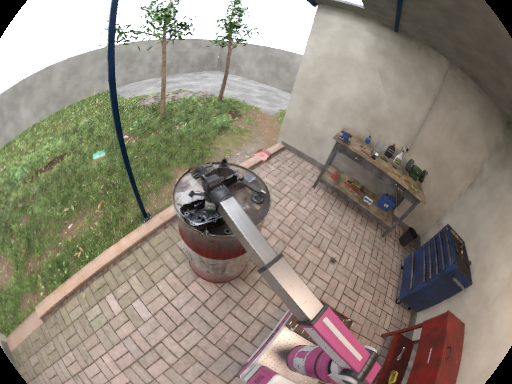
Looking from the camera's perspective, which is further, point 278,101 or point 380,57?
point 278,101

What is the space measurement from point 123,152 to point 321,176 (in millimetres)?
2387

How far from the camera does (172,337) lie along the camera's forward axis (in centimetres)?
100.2

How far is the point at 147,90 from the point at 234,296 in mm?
6624

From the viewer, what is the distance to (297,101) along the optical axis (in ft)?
8.78

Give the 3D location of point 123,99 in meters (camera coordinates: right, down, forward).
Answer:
(-4.084, -2.851, 3.969)

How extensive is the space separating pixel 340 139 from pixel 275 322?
208.9cm

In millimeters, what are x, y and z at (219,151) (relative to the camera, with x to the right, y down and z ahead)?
(-591, -656, 2824)

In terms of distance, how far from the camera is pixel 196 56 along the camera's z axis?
7087 mm

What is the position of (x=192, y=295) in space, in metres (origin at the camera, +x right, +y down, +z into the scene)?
(-0.547, 0.892, 1.309)

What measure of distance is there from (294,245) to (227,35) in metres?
5.23

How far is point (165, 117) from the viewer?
3.35 metres

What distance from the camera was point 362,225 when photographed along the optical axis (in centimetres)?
230.2

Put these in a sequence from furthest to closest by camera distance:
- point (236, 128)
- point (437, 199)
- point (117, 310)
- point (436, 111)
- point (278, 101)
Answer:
point (278, 101) > point (236, 128) > point (437, 199) > point (436, 111) > point (117, 310)

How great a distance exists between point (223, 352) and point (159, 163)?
2.41 meters

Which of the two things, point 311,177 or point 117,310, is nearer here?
point 117,310

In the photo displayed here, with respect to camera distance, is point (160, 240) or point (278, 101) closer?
point (160, 240)

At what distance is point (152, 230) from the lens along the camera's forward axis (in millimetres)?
1597

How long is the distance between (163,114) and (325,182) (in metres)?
3.55

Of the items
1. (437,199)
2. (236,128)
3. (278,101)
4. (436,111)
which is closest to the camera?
(436,111)

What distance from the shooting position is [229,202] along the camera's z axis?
0.68 metres

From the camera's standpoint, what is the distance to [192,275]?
1438mm

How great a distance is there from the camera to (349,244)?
6.625 ft
